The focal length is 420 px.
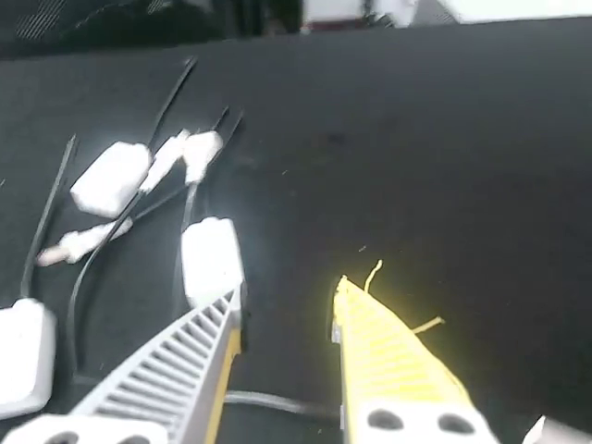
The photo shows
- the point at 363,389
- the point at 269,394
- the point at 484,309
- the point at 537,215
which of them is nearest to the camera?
the point at 363,389

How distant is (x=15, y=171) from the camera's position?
29.6 cm

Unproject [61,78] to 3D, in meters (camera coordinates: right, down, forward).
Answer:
(-0.195, -0.120, 0.368)

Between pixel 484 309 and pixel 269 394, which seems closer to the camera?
pixel 269 394

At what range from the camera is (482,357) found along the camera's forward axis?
230 millimetres

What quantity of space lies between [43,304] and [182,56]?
0.26 meters

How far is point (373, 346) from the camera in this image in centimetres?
9.8

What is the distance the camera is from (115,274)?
9.77 inches

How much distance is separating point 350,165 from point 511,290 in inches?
5.34

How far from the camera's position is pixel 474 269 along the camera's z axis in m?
0.27

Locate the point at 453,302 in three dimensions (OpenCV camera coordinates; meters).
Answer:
(0.099, 0.051, 0.247)

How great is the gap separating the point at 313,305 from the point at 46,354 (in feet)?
0.47

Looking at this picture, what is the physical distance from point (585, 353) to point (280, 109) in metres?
0.27

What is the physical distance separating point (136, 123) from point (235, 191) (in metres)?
0.11

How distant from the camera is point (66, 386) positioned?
0.21 m

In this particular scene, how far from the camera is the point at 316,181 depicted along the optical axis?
0.31 m

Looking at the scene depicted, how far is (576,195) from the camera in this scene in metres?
0.30

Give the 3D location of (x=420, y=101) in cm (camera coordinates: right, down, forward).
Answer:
(11.6, -9.8, 36.1)

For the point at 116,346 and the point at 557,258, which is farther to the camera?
the point at 557,258

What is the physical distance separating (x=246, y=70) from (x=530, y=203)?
0.844ft

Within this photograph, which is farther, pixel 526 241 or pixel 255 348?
pixel 526 241

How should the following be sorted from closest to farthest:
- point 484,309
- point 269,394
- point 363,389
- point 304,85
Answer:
1. point 363,389
2. point 269,394
3. point 484,309
4. point 304,85

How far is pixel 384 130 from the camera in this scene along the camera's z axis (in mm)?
339
